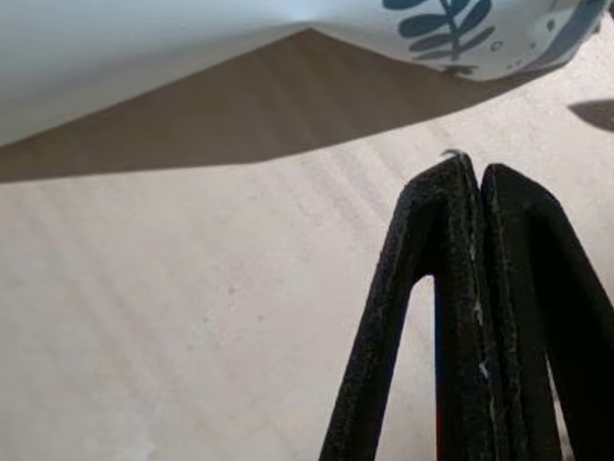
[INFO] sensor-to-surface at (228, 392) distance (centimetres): 23.6
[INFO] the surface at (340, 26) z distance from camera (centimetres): 22.8
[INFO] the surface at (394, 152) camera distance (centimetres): 27.5
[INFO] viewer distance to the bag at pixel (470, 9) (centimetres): 24.3
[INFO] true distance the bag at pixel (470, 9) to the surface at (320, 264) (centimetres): 7.3
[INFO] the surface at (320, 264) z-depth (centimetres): 25.6
